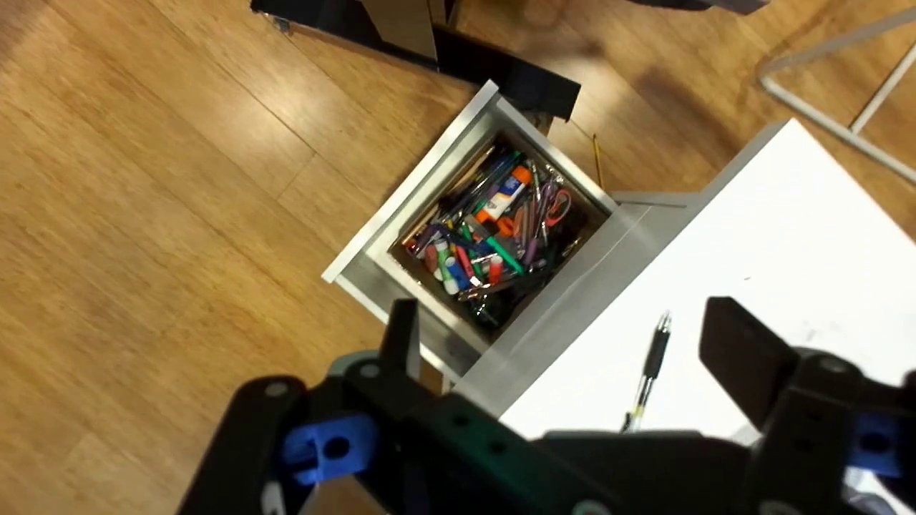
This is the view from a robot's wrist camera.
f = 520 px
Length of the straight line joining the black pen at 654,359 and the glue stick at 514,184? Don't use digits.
three hundred seventy-two millimetres
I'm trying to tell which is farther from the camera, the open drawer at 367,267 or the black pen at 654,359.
the open drawer
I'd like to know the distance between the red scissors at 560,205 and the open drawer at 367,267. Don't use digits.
two hundred ninety-nine millimetres
